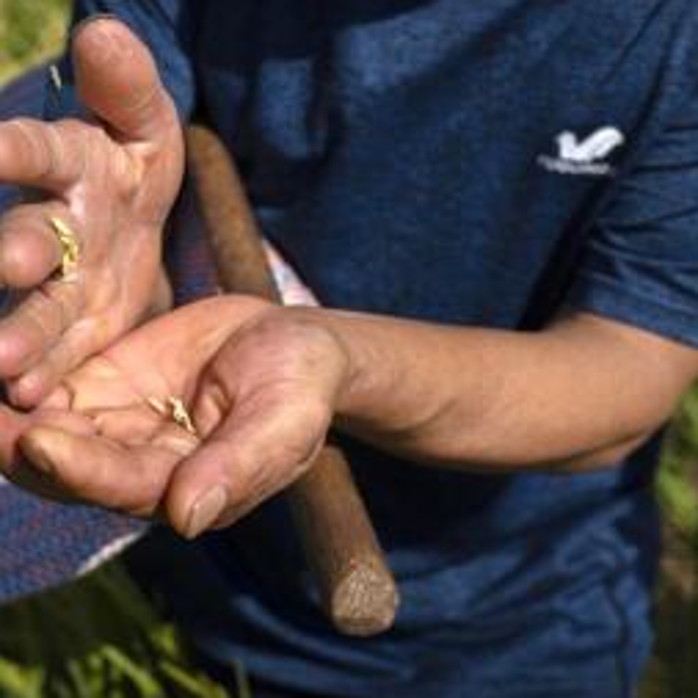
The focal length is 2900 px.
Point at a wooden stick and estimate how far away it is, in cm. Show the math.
Pixel: (329, 473)
Edge pixels: (197, 125), (373, 633)
Span in the image = √((373 − 197)² + (633 − 125)²) = 538 px
Physical span ≈ 21.1 cm
Distance = focal length × physical span / span in the image = 2900 × 21.1 / 538 = 113.7 cm
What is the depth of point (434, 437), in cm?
125.3
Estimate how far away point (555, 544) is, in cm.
149.1
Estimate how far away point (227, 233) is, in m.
1.350
